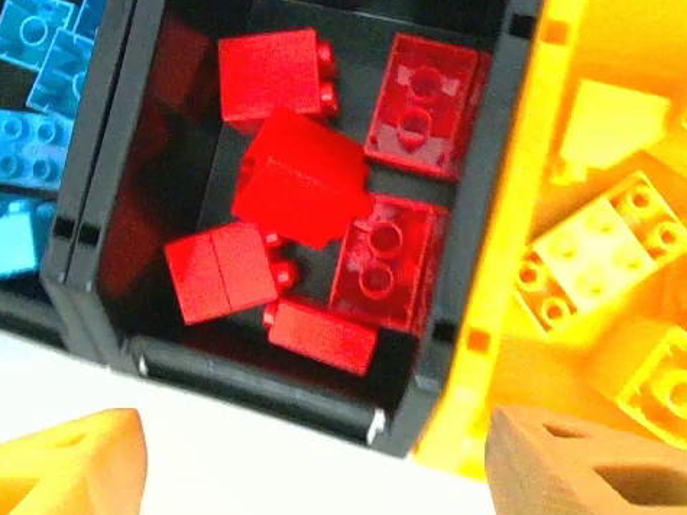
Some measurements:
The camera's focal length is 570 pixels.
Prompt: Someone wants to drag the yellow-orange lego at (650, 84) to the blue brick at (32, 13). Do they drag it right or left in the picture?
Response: left

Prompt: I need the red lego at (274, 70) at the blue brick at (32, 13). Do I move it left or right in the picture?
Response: left

